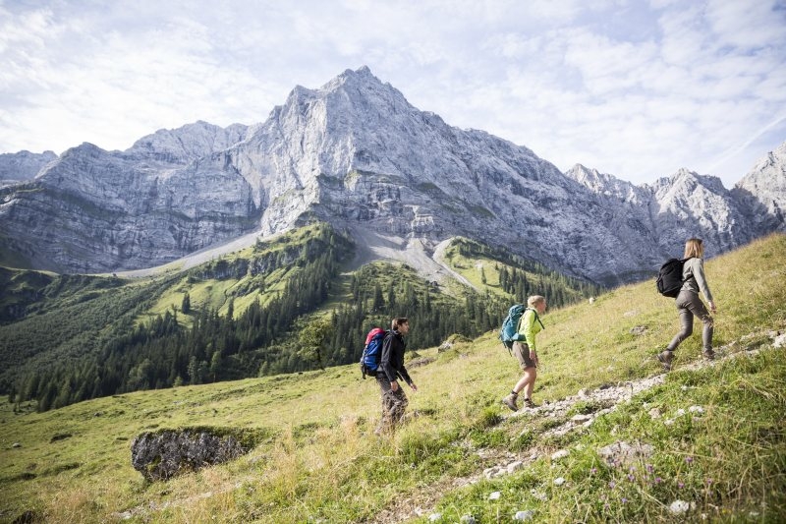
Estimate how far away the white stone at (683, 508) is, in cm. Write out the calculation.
Edge pixels: (668, 506), (695, 506)
Real span ≈ 31.4 cm
Span in the image = 695 − 668 = 27 px
Focal length ≈ 380 px
Depth = focal length × real span ÷ span in the image = 380 × 31.4 ÷ 27 = 441.9 cm
